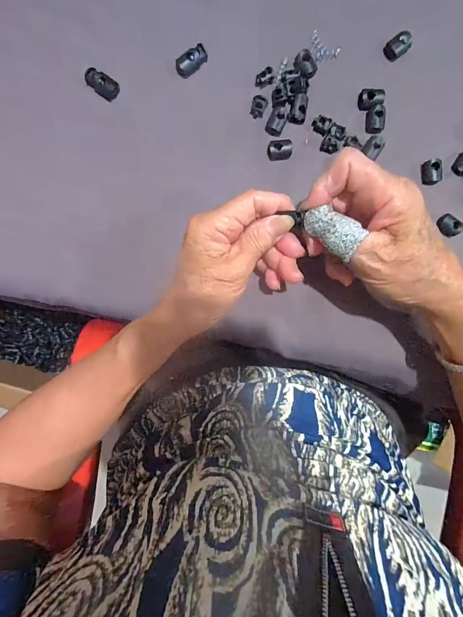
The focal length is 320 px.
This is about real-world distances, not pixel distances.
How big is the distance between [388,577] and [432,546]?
53 millimetres

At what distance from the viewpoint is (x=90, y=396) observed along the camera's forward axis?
0.254m

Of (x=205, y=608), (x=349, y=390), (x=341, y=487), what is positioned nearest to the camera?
(x=205, y=608)

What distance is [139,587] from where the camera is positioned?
159 millimetres

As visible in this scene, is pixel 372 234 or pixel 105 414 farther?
pixel 105 414

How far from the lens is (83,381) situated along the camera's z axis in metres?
0.252

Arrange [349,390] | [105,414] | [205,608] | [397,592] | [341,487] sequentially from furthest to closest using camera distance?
[349,390], [105,414], [341,487], [397,592], [205,608]

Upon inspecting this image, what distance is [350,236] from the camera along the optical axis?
8.08 inches

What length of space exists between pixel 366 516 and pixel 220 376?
16.1 centimetres

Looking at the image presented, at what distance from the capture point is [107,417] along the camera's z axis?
0.267 m

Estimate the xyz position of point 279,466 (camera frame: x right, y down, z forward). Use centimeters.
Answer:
(3.6, 11.9, 23.9)

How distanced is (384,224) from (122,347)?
20.3cm

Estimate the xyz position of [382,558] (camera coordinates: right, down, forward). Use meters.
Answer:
(0.089, 0.147, 0.187)

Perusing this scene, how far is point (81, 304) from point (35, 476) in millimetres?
693

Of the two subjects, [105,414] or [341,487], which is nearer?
[341,487]

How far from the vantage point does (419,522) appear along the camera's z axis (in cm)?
27.4

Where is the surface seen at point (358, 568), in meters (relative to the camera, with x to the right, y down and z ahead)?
(0.071, 0.145, 0.177)

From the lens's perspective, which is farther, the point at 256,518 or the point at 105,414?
the point at 105,414

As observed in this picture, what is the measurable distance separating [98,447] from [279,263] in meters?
0.269

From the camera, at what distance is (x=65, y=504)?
0.984 feet

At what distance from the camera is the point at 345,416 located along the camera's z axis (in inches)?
11.66

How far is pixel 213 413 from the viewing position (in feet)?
0.953

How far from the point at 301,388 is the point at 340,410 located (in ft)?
0.133
